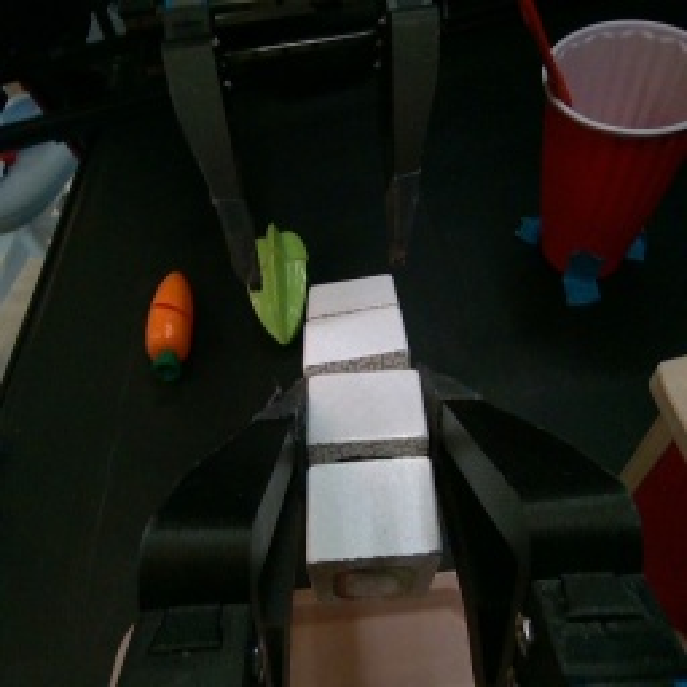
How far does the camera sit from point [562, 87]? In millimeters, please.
Close to 253 millimeters.
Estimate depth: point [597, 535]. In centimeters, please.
It's roughly 7.2 centimeters from the lens.
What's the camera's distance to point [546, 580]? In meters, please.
I'd say 0.072 meters.
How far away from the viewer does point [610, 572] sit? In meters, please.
0.072 meters, roughly.
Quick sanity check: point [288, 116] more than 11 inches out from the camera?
yes
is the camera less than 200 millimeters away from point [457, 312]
no
